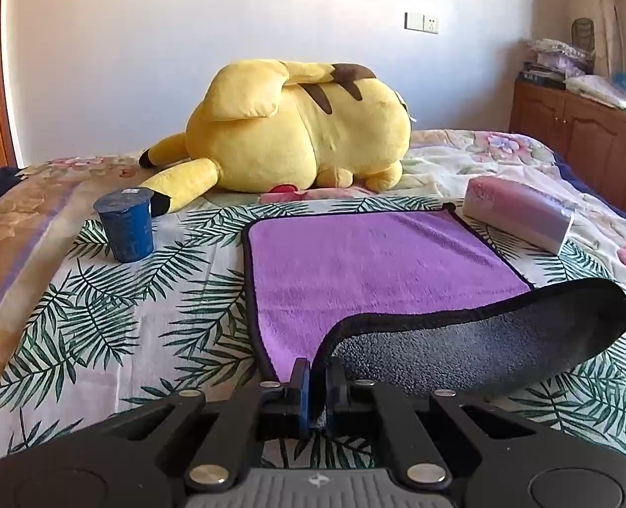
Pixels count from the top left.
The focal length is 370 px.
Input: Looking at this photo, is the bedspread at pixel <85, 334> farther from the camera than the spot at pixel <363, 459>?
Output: Yes.
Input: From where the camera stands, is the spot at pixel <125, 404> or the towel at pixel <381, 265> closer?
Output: The spot at pixel <125, 404>.
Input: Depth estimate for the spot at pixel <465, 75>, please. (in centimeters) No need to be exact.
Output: 152 cm.
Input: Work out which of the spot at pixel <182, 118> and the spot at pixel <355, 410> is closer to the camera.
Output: The spot at pixel <355, 410>.
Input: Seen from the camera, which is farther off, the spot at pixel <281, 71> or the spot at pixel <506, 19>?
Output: The spot at pixel <506, 19>.
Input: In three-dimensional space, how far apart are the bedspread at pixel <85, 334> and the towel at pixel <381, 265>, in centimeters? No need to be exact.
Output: 28 cm.
